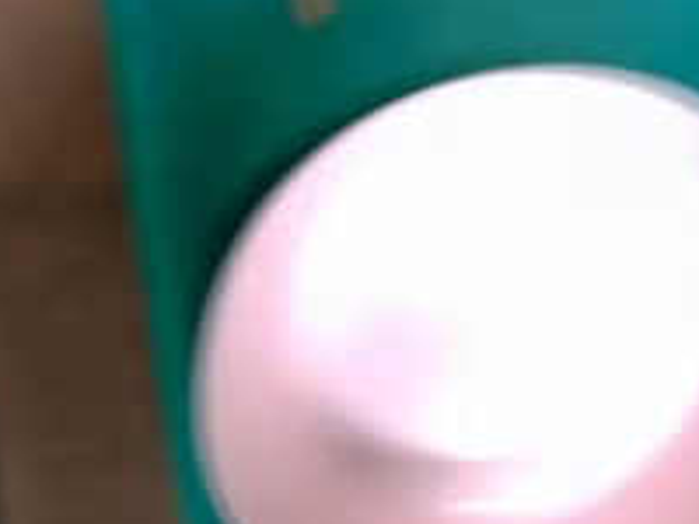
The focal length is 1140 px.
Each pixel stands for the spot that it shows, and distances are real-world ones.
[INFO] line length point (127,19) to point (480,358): 9.9 cm
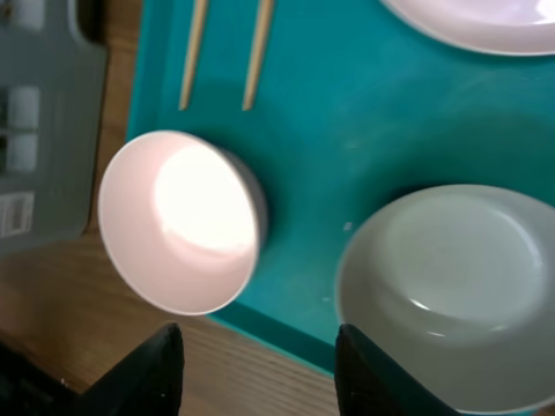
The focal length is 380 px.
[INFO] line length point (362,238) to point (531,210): 7.7 cm
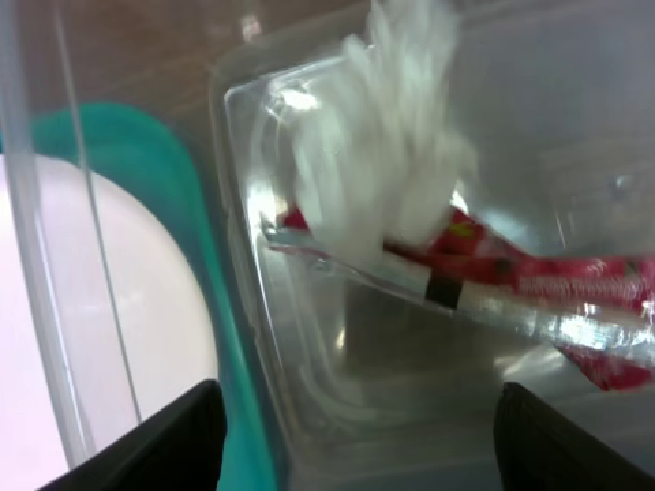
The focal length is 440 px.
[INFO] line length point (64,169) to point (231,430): 14.0 cm
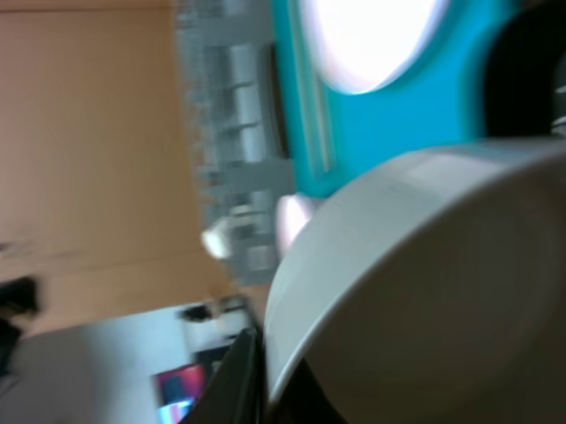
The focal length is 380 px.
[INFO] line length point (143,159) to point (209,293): 41.3 cm
